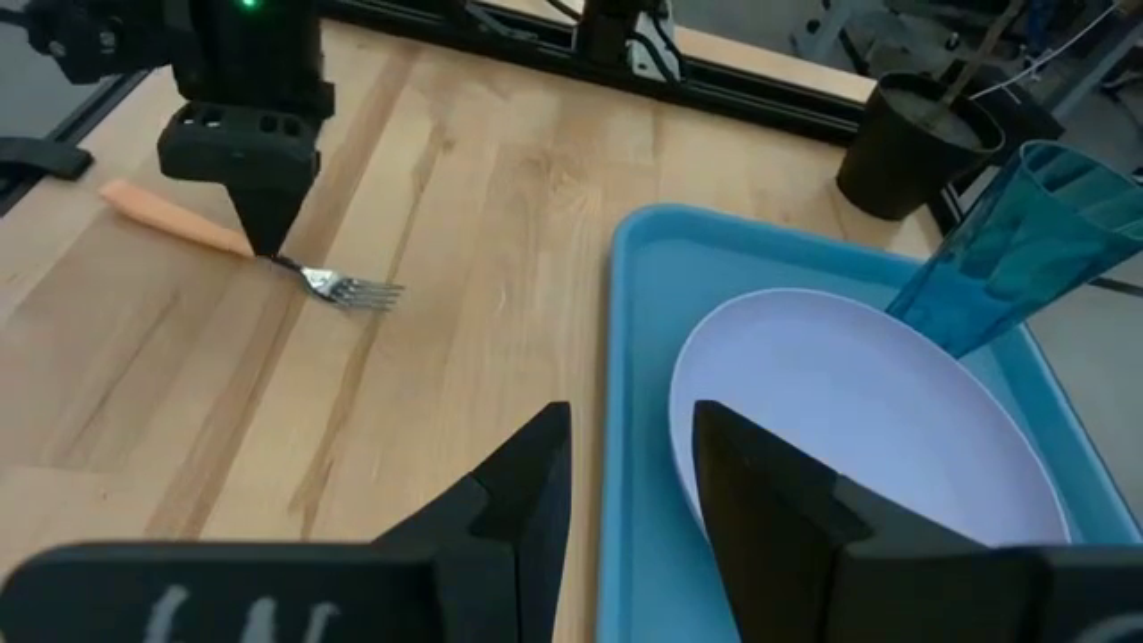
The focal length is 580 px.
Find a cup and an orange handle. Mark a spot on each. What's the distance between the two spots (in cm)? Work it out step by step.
Cup: pixel (1049, 229), depth ≈ 32.9 cm
Orange handle: pixel (140, 206), depth ≈ 35.9 cm
Offset across the image ≈ 54.5 cm
Depth offset = 35.9 - 32.9 = 3.0 cm
Distance = √(offset across the image² + depth offset²) = √(54.5² + 3.0²) = 54.6 cm
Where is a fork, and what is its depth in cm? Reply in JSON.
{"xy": [343, 292], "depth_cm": 36.0}
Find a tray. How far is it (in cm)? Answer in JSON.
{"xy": [697, 258], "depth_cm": 45.0}
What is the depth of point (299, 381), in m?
0.32
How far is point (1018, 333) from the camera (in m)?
0.45
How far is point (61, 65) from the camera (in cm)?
24.3
